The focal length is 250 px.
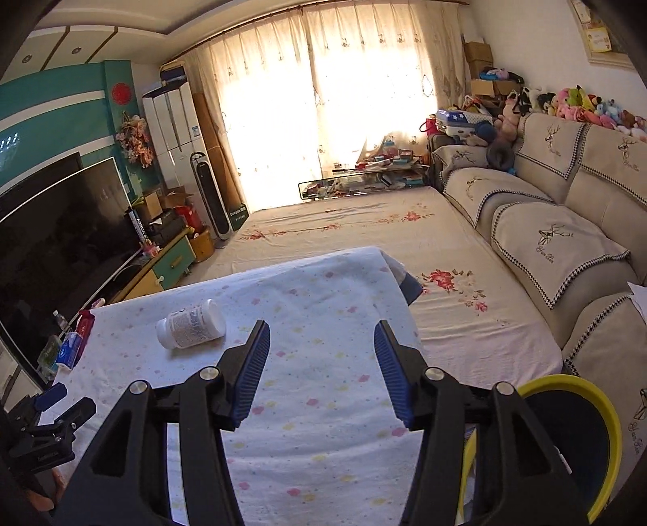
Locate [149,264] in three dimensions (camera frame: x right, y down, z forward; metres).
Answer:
(-1.251, 0.001, 1.496)

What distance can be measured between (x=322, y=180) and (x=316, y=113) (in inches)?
29.65

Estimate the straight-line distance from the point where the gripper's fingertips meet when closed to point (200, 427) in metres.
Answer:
0.086

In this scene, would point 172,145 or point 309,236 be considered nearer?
point 309,236

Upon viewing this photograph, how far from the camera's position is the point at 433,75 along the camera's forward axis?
180.4 centimetres

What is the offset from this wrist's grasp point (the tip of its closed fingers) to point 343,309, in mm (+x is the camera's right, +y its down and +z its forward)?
(24, 14, 147)

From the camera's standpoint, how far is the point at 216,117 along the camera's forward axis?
7.342 ft

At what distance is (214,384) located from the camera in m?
0.070

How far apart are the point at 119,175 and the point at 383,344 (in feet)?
7.416

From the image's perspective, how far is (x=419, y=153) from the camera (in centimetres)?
225.5

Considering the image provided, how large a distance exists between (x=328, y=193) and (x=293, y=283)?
7.172 ft

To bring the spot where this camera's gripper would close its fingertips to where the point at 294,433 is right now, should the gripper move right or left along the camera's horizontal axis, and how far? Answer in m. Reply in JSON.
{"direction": "left", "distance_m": 0.023}

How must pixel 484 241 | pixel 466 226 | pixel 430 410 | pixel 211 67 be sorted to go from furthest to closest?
pixel 211 67
pixel 466 226
pixel 484 241
pixel 430 410

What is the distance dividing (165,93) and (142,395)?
277.4 cm

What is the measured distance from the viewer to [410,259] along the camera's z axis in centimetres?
122.4

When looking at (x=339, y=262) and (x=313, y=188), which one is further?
(x=313, y=188)

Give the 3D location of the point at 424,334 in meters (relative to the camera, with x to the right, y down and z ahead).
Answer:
(0.373, 0.254, 0.823)

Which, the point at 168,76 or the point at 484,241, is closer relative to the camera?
the point at 484,241

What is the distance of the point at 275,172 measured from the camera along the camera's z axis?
8.524ft

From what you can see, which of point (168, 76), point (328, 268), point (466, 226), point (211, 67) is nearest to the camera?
point (328, 268)

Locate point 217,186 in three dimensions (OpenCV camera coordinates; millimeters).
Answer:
(-1075, -812, 2330)

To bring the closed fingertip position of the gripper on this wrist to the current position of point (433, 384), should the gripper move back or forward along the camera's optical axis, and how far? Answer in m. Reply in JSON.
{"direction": "back", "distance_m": 0.061}

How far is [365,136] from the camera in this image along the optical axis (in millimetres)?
2335

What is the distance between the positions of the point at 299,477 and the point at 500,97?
2.569 metres

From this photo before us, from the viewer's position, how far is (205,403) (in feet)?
0.197

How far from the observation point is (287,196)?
2676 mm

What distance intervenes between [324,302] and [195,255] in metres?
2.104
